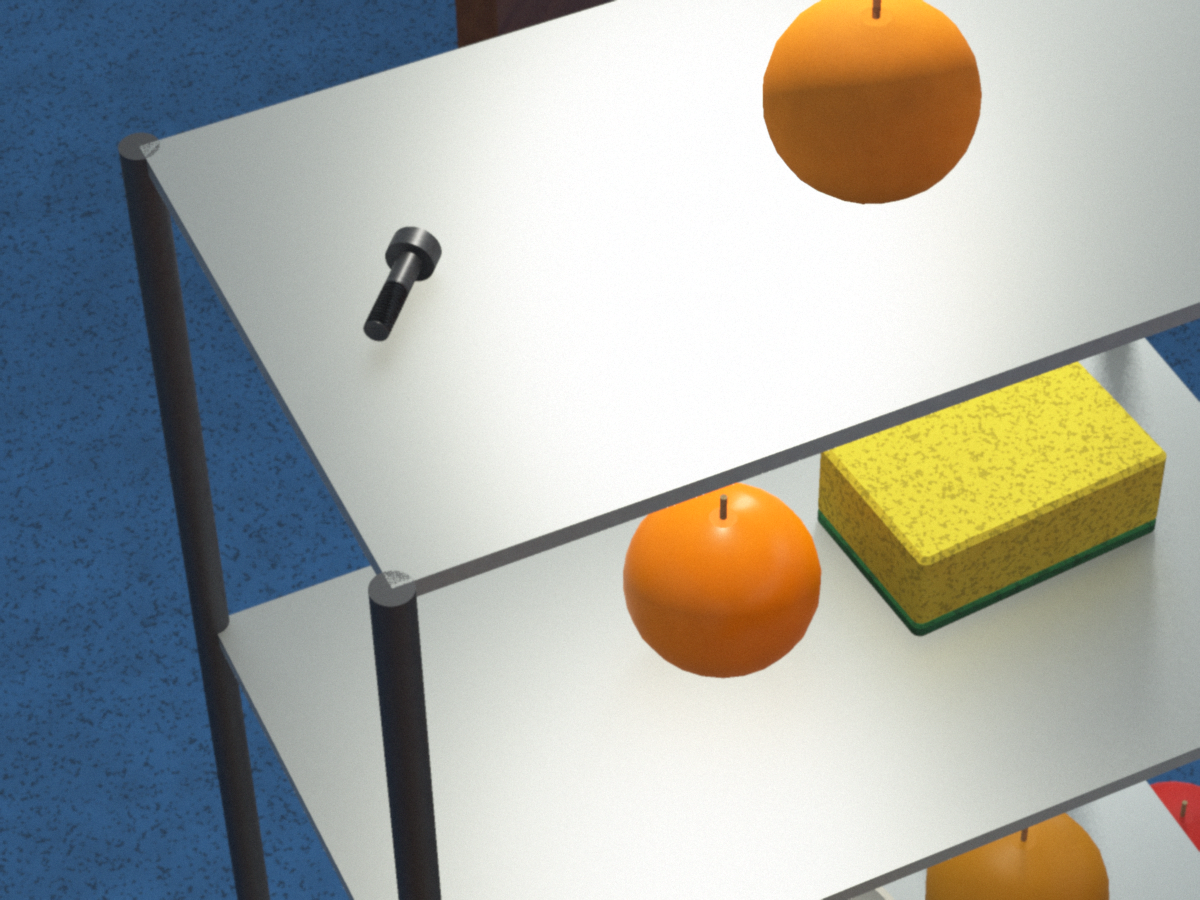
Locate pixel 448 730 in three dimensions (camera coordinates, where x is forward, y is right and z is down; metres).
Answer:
(1.116, -0.052, 0.097)

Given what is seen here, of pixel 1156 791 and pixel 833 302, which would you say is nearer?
pixel 833 302

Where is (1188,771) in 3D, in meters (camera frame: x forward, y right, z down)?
(2.793, 0.509, 0.278)

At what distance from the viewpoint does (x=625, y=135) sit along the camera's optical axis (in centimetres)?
99.3

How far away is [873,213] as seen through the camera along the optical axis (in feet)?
3.170

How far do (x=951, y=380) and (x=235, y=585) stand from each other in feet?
6.863

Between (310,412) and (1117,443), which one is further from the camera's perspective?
(1117,443)

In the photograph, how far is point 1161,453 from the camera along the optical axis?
114.7cm

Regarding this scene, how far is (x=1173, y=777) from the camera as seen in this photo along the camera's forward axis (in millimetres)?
2789

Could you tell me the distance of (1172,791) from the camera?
62.04 inches

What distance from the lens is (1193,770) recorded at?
110.00 inches

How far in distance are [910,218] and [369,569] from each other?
29.2 cm

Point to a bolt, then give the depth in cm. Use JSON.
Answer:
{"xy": [407, 268], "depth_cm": 93.6}

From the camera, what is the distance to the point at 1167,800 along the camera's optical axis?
1.570 m

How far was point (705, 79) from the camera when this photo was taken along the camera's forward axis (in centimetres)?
101.1

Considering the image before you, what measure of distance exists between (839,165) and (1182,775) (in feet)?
6.358

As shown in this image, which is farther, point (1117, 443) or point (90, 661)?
point (90, 661)
